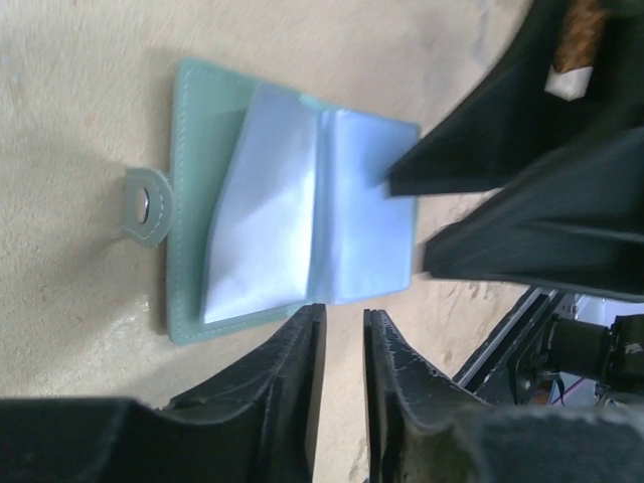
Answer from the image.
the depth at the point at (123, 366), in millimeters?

165

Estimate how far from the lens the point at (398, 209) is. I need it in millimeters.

237

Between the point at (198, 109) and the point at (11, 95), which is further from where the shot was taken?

point at (198, 109)

